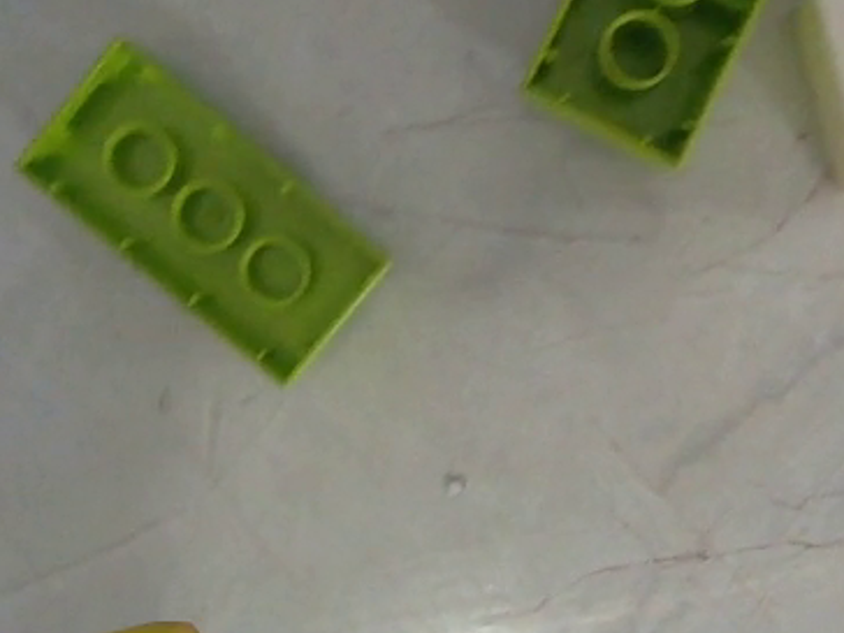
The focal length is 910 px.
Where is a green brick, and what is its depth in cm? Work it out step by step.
Position in the image: (137, 151)
Opposite edges: (69, 100), (342, 323)
Size in pixels = √((342 − 69)² + (323 − 100)²) = 353 px
Real size ≈ 6.4 cm
Depth = focal length × real size ÷ size in pixels = 910 × 6.4 ÷ 353 = 16.5 cm
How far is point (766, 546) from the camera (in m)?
0.19
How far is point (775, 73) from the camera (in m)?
0.18
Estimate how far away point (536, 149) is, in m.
0.18
